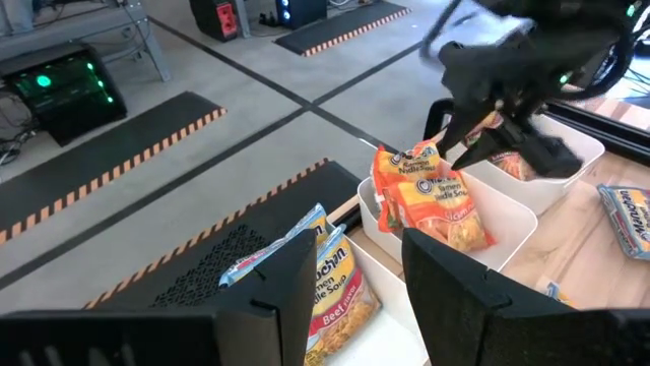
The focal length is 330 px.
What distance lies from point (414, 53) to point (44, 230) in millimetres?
2765

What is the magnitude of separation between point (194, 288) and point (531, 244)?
0.683m

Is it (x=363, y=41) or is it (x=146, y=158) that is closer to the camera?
(x=146, y=158)

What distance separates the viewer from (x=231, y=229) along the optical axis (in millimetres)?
869

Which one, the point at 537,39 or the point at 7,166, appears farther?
the point at 7,166

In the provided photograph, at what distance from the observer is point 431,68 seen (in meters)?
2.523

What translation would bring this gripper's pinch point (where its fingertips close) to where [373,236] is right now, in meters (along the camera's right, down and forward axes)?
(0.054, 0.053, 0.360)

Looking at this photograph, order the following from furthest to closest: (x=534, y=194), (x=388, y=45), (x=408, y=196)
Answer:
(x=388, y=45), (x=534, y=194), (x=408, y=196)

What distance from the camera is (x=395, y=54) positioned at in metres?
2.741

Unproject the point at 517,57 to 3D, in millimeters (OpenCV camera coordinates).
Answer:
(169, -115, 291)

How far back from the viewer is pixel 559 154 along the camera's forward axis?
29.2 centimetres

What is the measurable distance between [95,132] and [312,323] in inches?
99.41

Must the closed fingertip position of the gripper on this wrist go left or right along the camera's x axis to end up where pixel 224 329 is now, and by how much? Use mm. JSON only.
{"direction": "left", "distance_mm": 22}

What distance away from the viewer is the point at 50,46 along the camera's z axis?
2134 mm

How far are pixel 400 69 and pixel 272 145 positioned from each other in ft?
4.067

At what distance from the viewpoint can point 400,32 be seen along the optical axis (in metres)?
3.011

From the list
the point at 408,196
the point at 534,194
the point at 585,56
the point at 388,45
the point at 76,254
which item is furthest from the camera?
the point at 388,45

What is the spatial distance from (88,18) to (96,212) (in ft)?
5.276

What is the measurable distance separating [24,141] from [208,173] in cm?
144.5

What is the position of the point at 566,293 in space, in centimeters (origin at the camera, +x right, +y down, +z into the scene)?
(30.2, 13.6, 41.3)

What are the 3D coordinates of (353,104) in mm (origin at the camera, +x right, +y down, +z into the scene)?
(179, -562, 2262)

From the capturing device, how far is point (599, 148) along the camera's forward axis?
0.480 metres

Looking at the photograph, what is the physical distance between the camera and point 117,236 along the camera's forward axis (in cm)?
161.6

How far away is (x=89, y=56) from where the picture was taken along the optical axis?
2.104m

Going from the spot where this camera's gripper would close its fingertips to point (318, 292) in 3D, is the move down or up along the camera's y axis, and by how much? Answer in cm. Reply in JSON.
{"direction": "down", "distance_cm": 9.3}

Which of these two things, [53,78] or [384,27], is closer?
[53,78]

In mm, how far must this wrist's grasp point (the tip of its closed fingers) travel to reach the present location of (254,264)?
252
